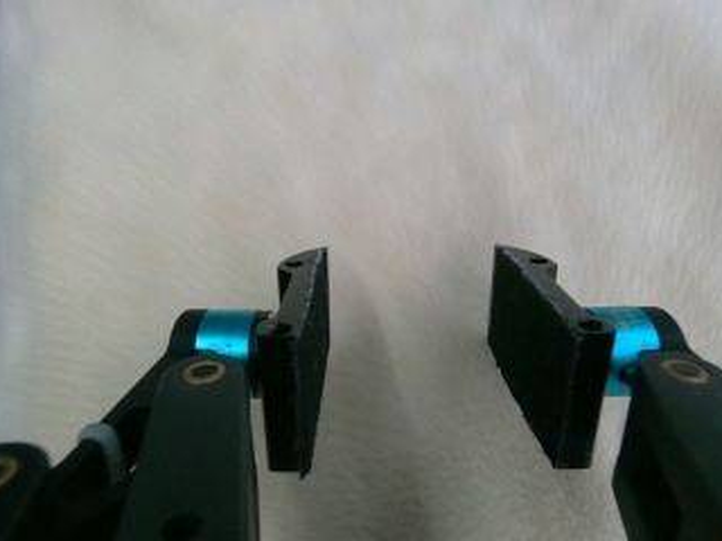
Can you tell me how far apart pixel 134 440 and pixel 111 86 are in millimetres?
154

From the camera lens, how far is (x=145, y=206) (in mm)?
162

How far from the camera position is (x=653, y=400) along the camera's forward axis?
62 mm

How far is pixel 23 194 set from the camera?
6.34 inches

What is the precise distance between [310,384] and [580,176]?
11.3 cm

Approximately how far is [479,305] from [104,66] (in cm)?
16.1

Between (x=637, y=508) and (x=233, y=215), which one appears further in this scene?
(x=233, y=215)

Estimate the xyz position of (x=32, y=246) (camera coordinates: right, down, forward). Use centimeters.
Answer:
(-10.4, -0.7, 15.4)

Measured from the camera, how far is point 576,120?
0.515 feet

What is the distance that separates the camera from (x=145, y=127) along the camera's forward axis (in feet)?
0.57

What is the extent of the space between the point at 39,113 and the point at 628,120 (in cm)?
20.0

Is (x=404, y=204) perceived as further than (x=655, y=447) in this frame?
Yes

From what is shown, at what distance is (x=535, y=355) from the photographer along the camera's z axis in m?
0.08

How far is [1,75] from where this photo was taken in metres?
0.18

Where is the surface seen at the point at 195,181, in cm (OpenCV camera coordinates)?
(-5.6, -3.0, 16.5)

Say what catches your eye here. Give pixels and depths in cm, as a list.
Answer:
- towel [447,125]: 16.3 cm

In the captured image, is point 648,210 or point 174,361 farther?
point 648,210

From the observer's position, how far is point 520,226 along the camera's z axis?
148 millimetres
